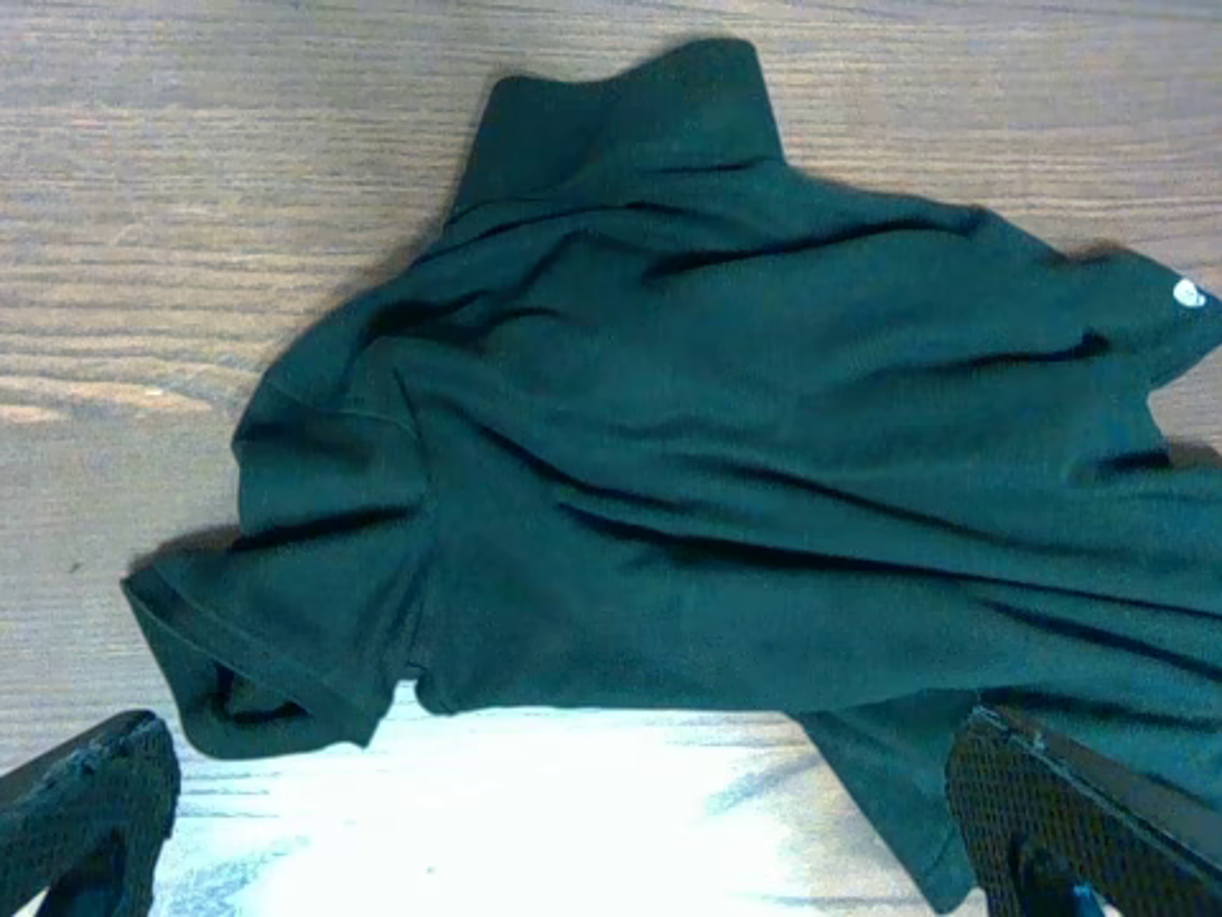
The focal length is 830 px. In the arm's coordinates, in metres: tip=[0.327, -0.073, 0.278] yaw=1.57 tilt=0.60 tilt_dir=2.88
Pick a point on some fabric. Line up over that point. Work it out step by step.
Fabric: at (716, 454)
Where the gripper would land: (455, 609)
Error right in the image ~ 0.119 m
Error up in the image ~ 0.072 m
Image right, in the arm's axes = (cos(yaw), sin(yaw)) = (cos(1.57), sin(1.57)) = (0.001, 1.000)
Image up, in the arm's axes = (-sin(yaw), cos(yaw)) = (-1.000, 0.001)
Move = error right * image right + error up * image up = 0.119 * (0.001, 1.000) + 0.072 * (-1.000, 0.001) = (-0.072, 0.119) m
New position = tip + move = (0.327, -0.073) + (-0.072, 0.119) = (0.255, 0.046) m
Distance to move = sqrt((-0.072)**2 + 0.119**2) = 0.139 m
Already lined up (within 0.02 m)? 0.139 >= 0.02, so no
